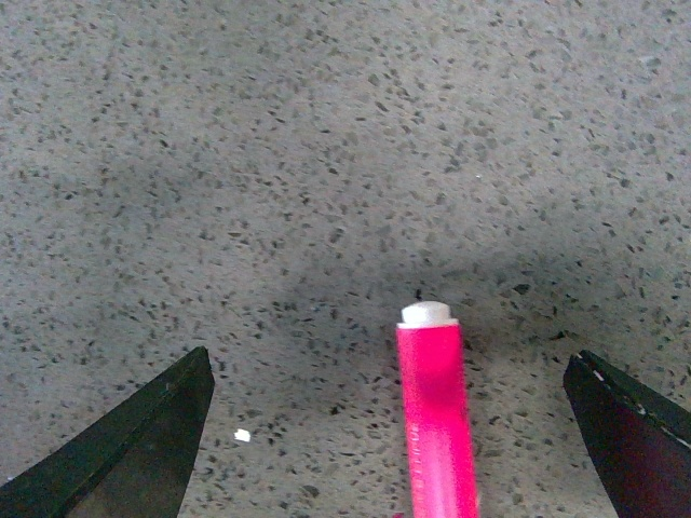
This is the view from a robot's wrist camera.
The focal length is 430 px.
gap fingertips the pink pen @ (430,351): 12 millimeters
